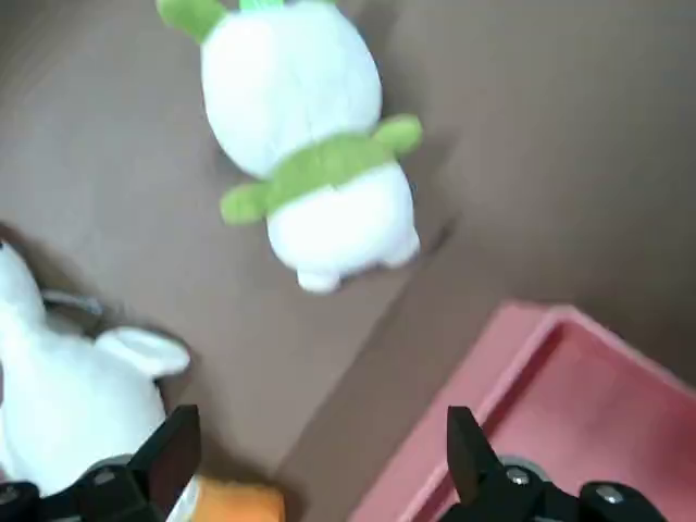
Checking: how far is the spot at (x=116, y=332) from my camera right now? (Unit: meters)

0.352 meters.

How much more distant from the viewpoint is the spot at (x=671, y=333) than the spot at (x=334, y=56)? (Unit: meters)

0.091 meters.

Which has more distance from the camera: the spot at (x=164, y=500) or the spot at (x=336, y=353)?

The spot at (x=336, y=353).

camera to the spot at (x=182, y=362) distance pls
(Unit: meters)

0.371 meters.

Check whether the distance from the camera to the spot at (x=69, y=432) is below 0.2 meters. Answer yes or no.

No.

